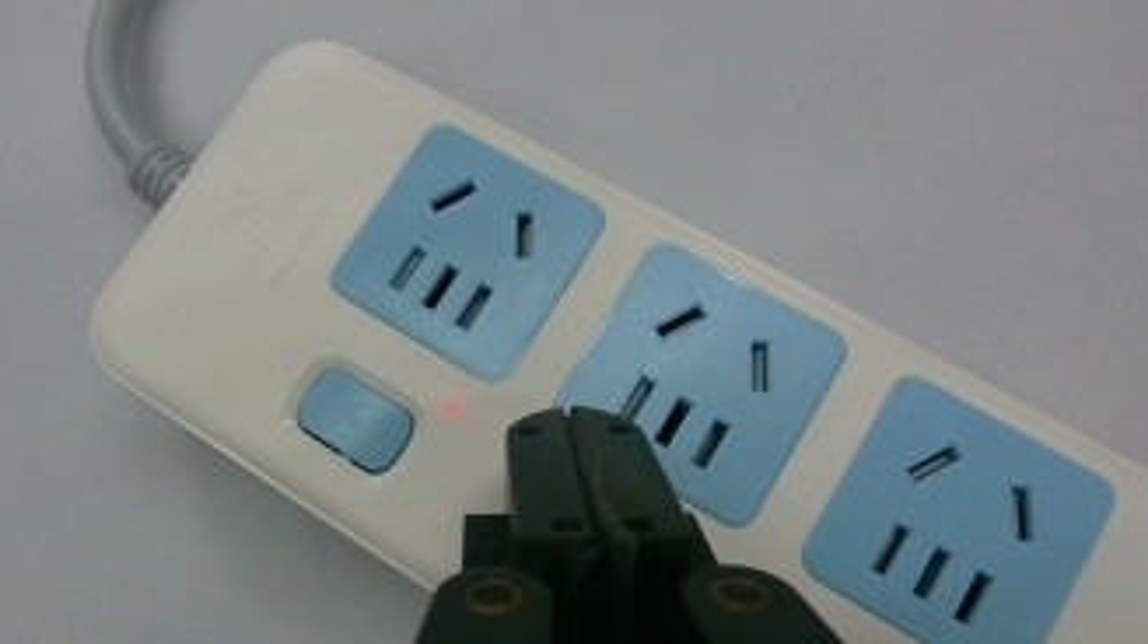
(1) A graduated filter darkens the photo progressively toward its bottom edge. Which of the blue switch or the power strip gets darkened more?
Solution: the blue switch
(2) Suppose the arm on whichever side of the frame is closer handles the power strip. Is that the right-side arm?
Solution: no
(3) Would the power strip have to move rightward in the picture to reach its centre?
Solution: yes
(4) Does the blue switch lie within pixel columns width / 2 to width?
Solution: no
